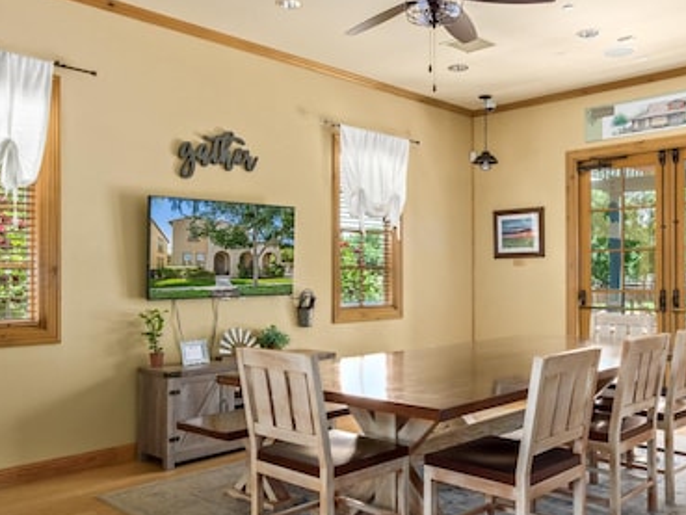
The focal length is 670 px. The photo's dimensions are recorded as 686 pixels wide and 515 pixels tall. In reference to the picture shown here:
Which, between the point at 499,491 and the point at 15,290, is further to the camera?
the point at 15,290

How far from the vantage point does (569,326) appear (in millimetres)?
6384

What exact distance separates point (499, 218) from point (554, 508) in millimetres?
4091

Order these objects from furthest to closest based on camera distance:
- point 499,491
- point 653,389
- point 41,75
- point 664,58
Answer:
point 664,58, point 41,75, point 653,389, point 499,491

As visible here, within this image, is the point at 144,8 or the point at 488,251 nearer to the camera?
the point at 144,8

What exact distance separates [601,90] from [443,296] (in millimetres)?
2559

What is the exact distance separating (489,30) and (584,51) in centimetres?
96

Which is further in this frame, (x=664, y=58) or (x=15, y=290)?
(x=664, y=58)

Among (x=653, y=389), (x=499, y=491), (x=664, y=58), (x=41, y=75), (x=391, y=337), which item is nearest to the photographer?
(x=499, y=491)

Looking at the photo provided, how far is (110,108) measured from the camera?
184 inches

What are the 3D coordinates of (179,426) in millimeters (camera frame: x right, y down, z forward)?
(-889, 938, 3842)

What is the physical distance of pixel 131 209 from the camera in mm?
4753

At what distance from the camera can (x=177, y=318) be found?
493 centimetres

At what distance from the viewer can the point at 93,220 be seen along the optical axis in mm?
4585

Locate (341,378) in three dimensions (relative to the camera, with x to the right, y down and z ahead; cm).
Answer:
(0, 56, 311)

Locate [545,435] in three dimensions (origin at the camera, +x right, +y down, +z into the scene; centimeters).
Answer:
(78, 69, 251)

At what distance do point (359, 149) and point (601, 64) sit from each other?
2.22m

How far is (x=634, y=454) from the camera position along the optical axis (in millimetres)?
4184

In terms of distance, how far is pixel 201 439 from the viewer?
14.8ft

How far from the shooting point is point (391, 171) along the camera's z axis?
20.7 ft

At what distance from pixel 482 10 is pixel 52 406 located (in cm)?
377

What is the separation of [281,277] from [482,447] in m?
2.95

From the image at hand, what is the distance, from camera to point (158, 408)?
4473mm
